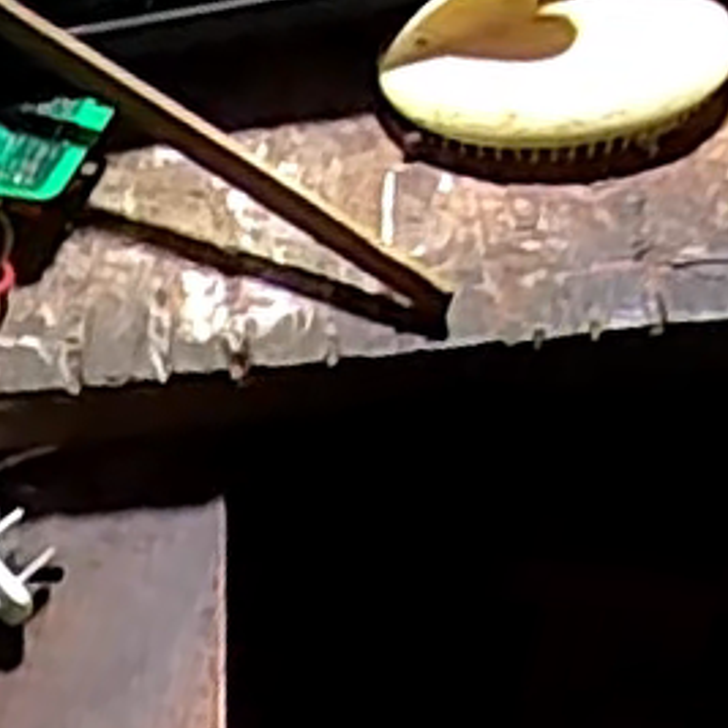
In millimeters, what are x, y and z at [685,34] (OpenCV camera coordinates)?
(87, -89, 457)

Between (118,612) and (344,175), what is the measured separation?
0.446ft

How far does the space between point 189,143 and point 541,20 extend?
0.103m

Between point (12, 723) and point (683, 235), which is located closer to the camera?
point (12, 723)

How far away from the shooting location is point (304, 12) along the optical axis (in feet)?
1.482

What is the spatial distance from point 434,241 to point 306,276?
0.115ft

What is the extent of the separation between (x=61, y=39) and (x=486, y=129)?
0.113m

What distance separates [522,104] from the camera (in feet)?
1.432

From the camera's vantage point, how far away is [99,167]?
449 mm

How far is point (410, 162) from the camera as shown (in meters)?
0.447

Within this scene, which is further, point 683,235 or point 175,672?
point 683,235

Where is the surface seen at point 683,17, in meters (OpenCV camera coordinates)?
(0.086, -0.094, 0.459)

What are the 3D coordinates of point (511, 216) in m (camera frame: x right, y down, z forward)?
(0.038, -0.038, 0.431)

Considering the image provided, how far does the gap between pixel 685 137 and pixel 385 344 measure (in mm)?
108

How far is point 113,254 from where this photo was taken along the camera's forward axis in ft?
1.390

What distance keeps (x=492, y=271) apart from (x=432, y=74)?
0.063 m

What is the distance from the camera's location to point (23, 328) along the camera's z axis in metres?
0.409

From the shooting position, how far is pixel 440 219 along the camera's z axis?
43.2cm

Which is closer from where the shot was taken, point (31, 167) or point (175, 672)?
point (175, 672)

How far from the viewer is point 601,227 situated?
1.398 feet

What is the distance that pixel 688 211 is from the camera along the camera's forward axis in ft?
1.408
